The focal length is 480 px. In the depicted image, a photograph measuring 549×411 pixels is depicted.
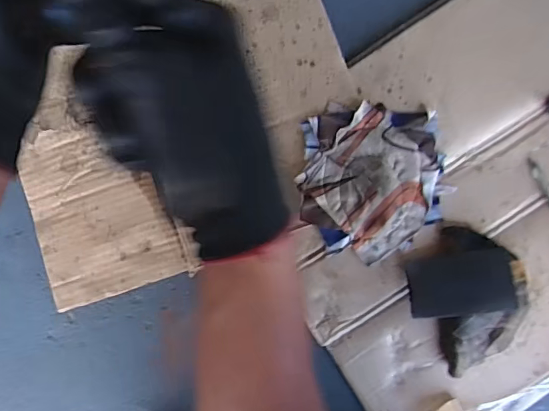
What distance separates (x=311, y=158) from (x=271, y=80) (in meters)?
0.109

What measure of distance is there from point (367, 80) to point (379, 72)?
18mm

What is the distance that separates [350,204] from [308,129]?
104 mm

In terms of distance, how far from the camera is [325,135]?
1.878ft

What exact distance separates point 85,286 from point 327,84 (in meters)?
0.393

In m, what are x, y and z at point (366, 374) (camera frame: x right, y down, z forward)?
(0.111, 0.205, 0.571)

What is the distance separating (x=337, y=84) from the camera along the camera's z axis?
58.7 centimetres

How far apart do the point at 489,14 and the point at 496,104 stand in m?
0.114

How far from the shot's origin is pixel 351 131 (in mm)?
567

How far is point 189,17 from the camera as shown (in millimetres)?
235

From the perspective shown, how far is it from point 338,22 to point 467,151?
23.2 cm

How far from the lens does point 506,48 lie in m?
0.592

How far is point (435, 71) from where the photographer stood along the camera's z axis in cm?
58.4

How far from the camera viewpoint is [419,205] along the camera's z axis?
1.888 ft

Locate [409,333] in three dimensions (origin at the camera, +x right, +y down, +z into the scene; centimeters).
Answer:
(16.4, 15.5, 57.3)

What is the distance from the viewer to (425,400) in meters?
0.564

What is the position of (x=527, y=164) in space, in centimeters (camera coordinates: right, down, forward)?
(31.2, -5.0, 58.5)

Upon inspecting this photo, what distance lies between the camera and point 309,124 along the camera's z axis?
0.578m
